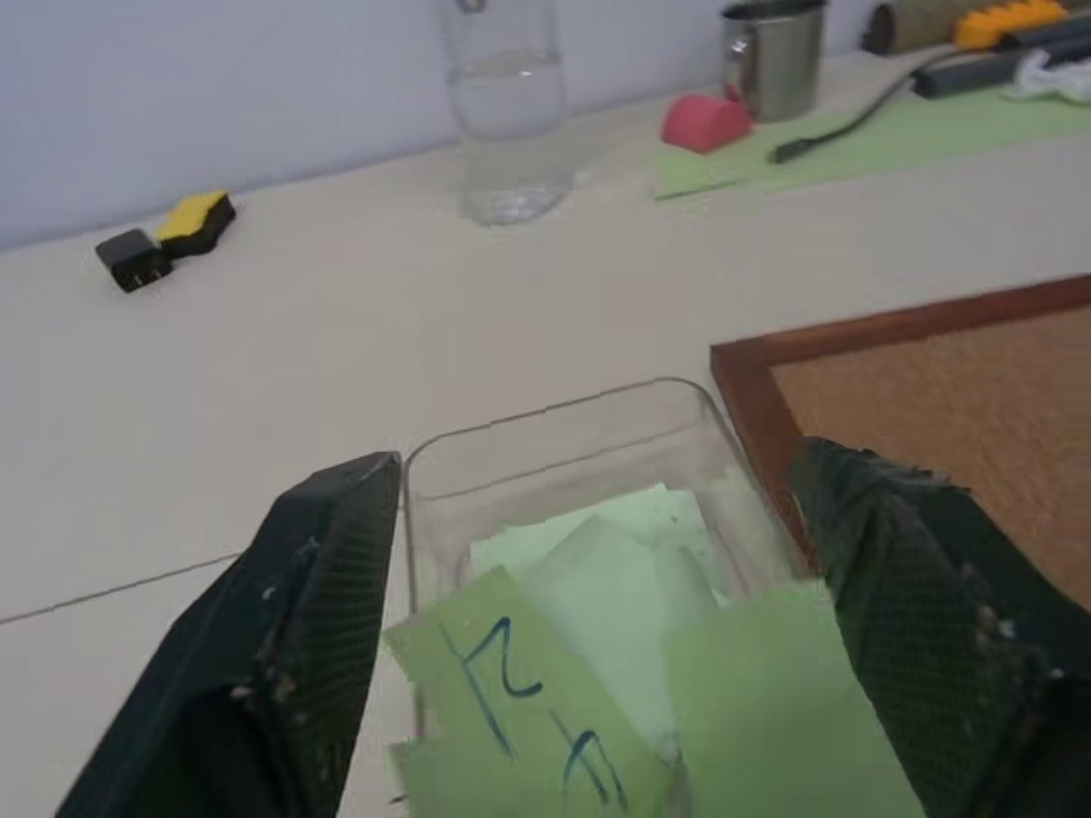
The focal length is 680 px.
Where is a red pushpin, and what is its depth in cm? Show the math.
Position in the image: (703, 123)
Endpoints: (666, 116), (746, 132)
Apparent size = √((746 - 666)² + (132 - 116)²) = 82 px
True size ≈ 5.9 cm
Distance from the camera = focal length · true size / apparent size = 680 · 5.9 / 82 = 48.9 cm
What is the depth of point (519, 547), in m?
0.233
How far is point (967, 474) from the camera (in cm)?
22.6
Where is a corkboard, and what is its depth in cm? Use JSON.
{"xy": [967, 391], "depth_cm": 25.3}
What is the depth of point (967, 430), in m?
0.240
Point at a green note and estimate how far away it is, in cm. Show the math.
Position in the image: (520, 708)
Endpoints: (473, 761), (589, 671)
Apparent size = √((589 - 473)² + (761 - 671)²) = 147 px
True size ≈ 3.6 cm
Distance from the camera = focal length · true size / apparent size = 680 · 3.6 / 147 = 16.7 cm
